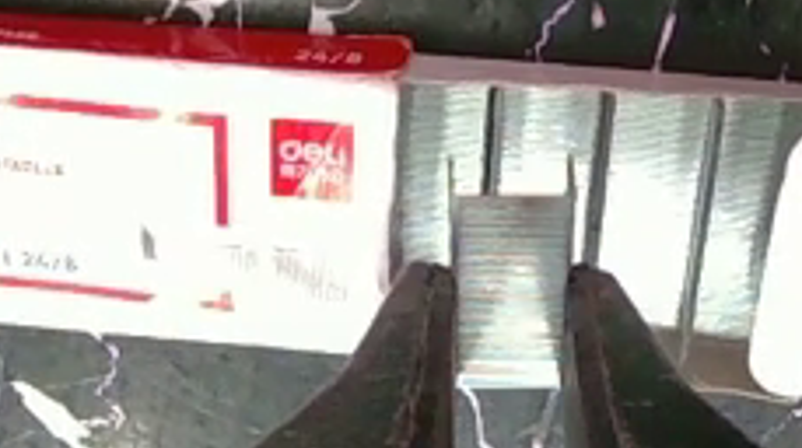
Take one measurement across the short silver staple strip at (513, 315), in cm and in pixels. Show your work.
True span ≈ 2.0 cm
Endpoints: (513, 194), (513, 386)
Apparent span = 386 − 194 = 192 px
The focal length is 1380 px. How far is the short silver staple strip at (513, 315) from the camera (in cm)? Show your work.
Depth = focal length × true span / apparent span = 1380 × 2.0 / 192 = 14.4 cm
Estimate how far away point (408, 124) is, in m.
0.162
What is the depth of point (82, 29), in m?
0.166
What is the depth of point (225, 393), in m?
0.192
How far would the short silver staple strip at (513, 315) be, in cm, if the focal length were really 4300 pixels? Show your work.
Depth = focal length × true span / apparent span = 4300 × 2.0 / 192 = 44.8 cm
